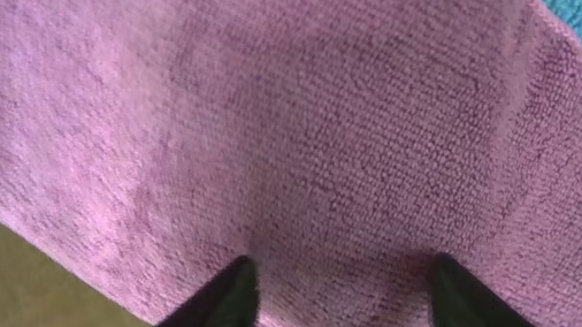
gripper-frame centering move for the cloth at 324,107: Left by 0.3 cm, up by 4.2 cm.
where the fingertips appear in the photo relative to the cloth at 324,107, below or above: Below.
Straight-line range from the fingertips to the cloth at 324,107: 4.5 cm.
